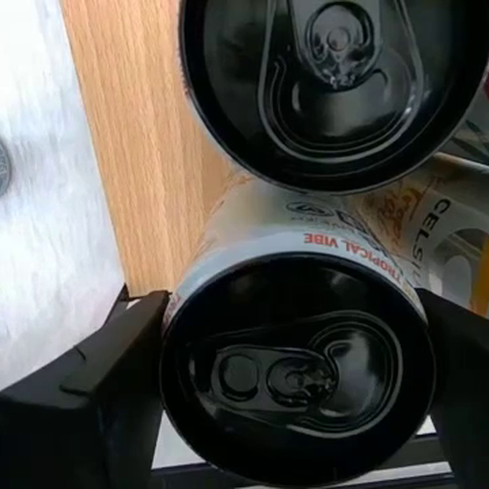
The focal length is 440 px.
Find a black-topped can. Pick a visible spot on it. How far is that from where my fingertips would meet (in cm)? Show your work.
Where the fingertips would meet: at (290, 319), depth ≈ 10.9 cm
Black-topped can: at (334, 82), depth ≈ 7.8 cm
Ahead = object depth - fingertip depth = 7.8 - 10.9 = -3.1 cm
Right of the fingertips ≈ 0.5 cm
Down from the fingertips ≈ -4.7 cm
Total distance = √(ahead² + right² + down²) = √((-3.1)² + 0.5² + (-4.7)²) = 5.7 cm
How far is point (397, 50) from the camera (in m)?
0.08
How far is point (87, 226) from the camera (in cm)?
28.9
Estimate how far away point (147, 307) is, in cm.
9.3
